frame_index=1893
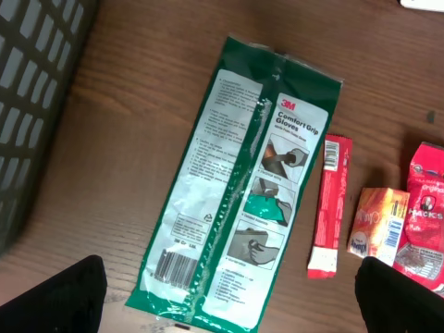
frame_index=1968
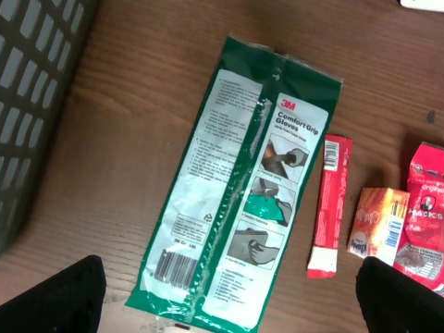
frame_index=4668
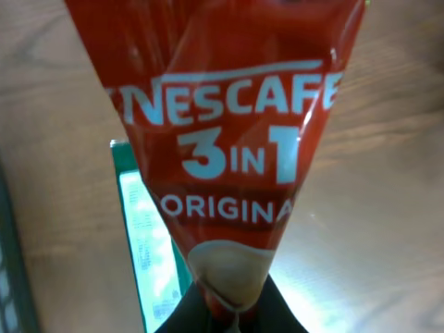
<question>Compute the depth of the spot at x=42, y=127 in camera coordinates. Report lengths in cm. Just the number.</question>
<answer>38.2</answer>
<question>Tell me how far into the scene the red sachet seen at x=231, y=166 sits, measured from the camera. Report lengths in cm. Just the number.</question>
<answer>6.1</answer>
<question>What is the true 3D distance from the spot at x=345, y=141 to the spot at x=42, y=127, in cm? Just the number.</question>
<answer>38.1</answer>
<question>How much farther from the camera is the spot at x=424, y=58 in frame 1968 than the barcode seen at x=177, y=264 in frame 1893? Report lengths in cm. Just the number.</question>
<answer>4.8</answer>
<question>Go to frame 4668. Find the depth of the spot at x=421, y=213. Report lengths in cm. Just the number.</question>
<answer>36.4</answer>
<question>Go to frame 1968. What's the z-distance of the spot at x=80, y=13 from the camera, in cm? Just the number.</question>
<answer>27.3</answer>
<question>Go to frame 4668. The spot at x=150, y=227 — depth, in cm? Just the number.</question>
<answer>36.3</answer>
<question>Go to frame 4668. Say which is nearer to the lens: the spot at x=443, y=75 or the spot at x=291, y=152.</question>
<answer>spot at x=291, y=152</answer>
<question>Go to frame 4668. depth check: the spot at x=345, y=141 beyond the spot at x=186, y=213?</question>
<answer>Yes.</answer>
